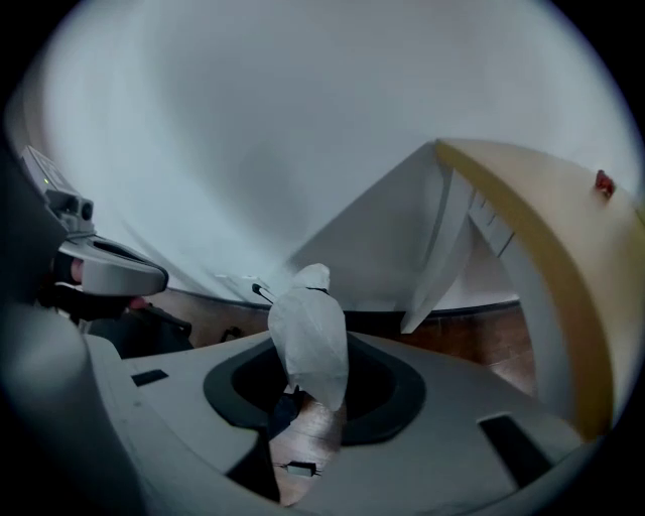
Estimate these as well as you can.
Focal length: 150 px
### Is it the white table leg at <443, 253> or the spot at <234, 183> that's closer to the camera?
The white table leg at <443, 253>.

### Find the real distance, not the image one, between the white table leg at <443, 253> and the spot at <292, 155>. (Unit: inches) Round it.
Approximately 11 in.

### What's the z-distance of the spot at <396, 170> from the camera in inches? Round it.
Approximately 8 in.

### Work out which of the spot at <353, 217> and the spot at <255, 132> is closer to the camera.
The spot at <255, 132>.

